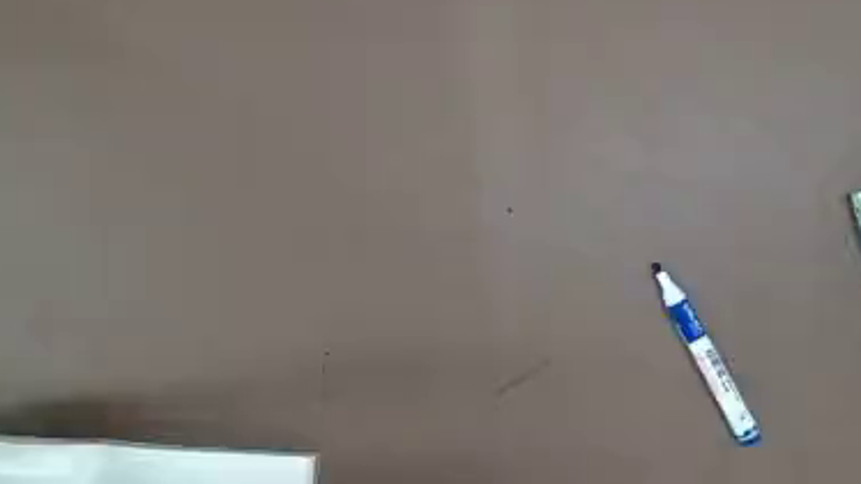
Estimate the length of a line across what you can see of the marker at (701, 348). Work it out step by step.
Physical span ≈ 13.8 cm
Endpoints: (656, 262), (752, 444)
Apparent span = sqrt((752 - 656)^2 + (444 - 262)^2) = 206 px
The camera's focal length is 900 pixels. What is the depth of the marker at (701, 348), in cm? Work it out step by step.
Depth = focal length * physical span / apparent span = 900 * 13.8 / 206 = 60.3 cm
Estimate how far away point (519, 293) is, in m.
0.604
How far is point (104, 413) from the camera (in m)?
0.598
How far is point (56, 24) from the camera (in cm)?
59.6
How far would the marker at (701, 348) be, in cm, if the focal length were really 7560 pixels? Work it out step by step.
Depth = focal length * physical span / apparent span = 7560 * 13.8 / 206 = 506.4 cm
